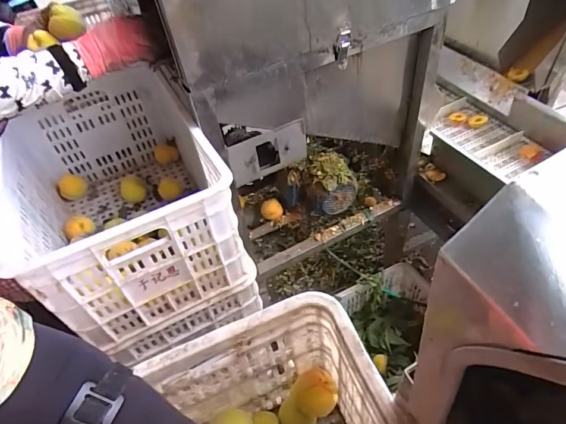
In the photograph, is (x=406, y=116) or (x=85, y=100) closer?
(x=85, y=100)

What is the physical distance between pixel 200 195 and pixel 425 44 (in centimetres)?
68.3

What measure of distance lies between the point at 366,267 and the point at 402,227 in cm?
28.1

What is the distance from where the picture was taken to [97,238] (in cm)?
57.0

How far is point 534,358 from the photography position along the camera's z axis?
0.136 metres

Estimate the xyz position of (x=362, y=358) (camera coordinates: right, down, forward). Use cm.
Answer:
(8.6, 15.9, 41.5)

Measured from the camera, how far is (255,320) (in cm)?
45.9

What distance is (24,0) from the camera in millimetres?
2065

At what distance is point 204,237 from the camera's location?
2.275ft

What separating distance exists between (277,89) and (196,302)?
463mm

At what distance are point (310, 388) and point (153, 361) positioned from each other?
0.773 feet

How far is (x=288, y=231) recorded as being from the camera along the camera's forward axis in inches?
74.28

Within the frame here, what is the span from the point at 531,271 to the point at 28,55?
0.717 meters

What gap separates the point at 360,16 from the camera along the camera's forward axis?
793 mm

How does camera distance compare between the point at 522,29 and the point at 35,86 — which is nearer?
the point at 35,86

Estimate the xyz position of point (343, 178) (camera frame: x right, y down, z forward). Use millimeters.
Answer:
(188, -103, 1185)

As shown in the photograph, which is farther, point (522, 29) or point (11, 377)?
point (522, 29)

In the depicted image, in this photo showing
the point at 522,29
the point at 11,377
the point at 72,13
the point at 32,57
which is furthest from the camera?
the point at 522,29

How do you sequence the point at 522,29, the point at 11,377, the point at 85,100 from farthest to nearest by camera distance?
the point at 522,29
the point at 85,100
the point at 11,377

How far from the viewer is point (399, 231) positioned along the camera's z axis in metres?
1.795

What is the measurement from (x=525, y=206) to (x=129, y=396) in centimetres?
33.8

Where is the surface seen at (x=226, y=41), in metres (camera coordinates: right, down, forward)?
(-0.095, -0.287, 0.656)

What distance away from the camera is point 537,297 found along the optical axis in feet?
0.457
